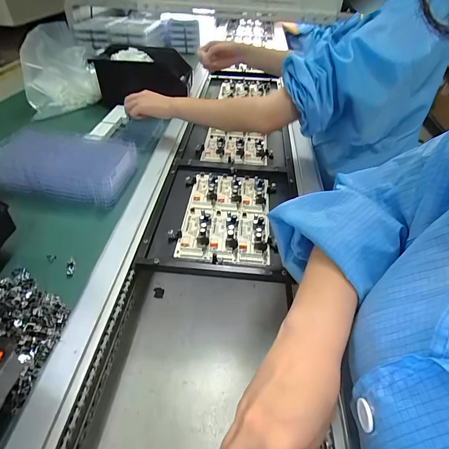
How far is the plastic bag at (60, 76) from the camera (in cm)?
74.5
